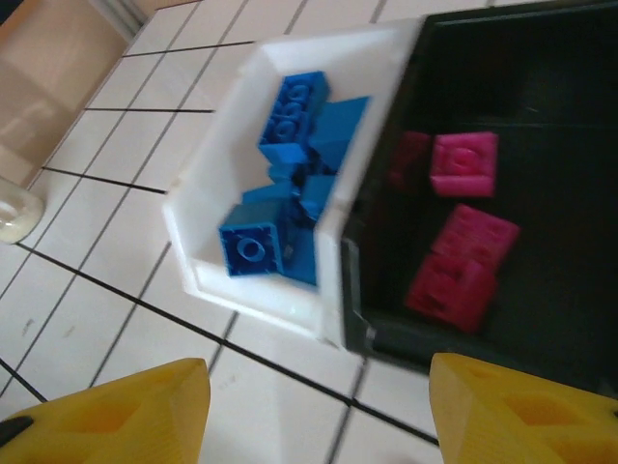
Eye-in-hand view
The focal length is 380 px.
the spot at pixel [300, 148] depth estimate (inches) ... 9
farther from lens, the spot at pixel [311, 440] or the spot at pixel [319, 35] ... spot at pixel [319, 35]
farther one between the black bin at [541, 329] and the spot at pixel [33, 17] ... spot at pixel [33, 17]
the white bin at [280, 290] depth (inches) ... 8
